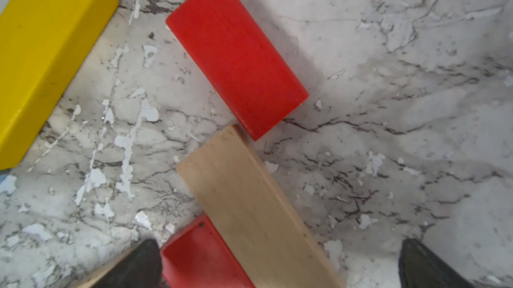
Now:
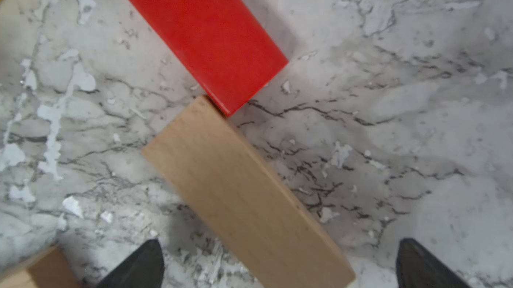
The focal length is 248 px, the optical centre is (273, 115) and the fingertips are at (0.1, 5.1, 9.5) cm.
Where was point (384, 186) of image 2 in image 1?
[420, 192]
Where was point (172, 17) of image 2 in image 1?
[214, 59]
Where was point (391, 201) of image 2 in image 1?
[429, 206]
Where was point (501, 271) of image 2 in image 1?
out of view
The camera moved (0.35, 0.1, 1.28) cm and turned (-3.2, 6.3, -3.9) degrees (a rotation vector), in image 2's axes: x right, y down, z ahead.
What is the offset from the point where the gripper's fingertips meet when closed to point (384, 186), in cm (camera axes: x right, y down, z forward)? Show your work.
Same point in image 1: (420, 192)
Lens distortion: small
With the camera's turn undone = (420, 192) rotated by (3.2, -6.3, 3.9) degrees = (379, 182)
Parallax in x = 379 - 384 = -5 px, too small to triangulate
Estimated depth ~ 11.0 cm
Right of the camera ~ 4.9 cm
Down from the camera ~ 2.9 cm
From the fingertips = (right, down, depth) - fingertips = (4.9, 2.9, 11.0) - (0.1, 5.1, 9.5) = (4.8, -2.2, 1.5) cm
Between the fingers? no
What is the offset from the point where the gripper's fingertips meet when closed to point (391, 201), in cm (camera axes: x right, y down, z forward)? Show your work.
Same point in image 1: (429, 206)
Lens distortion: small
With the camera's turn undone = (429, 206) rotated by (3.2, -6.3, 3.9) degrees = (385, 195)
Parallax in x = 385 - 391 = -6 px, too small to triangulate
Estimated depth ~ 11.1 cm
Right of the camera ~ 5.3 cm
Down from the camera ~ 3.6 cm
From the fingertips = (right, down, depth) - fingertips = (5.3, 3.6, 11.1) - (0.1, 5.1, 9.5) = (5.2, -1.5, 1.6) cm
Between the fingers? no
